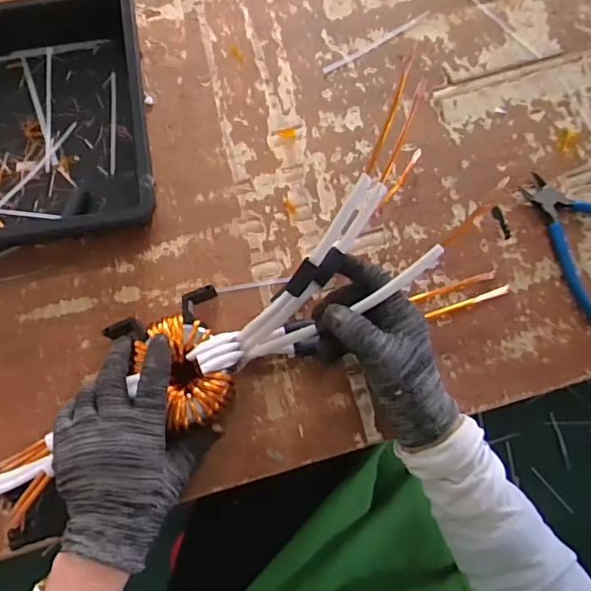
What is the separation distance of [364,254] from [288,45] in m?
0.245

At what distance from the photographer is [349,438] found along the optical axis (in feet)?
1.510

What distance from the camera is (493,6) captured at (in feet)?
1.745

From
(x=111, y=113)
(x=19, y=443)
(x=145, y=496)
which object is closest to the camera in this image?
(x=145, y=496)

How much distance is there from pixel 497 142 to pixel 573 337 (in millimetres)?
200

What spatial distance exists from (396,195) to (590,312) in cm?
20.5

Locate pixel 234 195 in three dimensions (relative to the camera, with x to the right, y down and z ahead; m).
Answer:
(-0.061, -0.100, 0.496)

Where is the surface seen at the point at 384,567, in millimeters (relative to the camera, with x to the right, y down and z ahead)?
(84, 257, 533)

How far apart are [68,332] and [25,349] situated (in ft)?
0.132

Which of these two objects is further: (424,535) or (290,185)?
(424,535)

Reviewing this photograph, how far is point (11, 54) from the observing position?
1.676ft

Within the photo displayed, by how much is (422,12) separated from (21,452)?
582 mm

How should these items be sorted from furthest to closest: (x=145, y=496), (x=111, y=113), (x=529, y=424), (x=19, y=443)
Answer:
(x=529, y=424) → (x=111, y=113) → (x=19, y=443) → (x=145, y=496)

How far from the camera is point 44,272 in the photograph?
483mm

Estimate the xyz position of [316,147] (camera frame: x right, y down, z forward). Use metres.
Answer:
(0.022, -0.153, 0.508)

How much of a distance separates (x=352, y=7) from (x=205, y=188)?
10.37 inches

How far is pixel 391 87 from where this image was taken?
519 mm

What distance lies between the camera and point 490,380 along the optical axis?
469 mm

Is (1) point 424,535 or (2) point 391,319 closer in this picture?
(2) point 391,319

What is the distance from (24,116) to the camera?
50.1cm

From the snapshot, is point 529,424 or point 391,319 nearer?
point 391,319

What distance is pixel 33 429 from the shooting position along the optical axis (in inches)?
17.92

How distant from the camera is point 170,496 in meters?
0.410
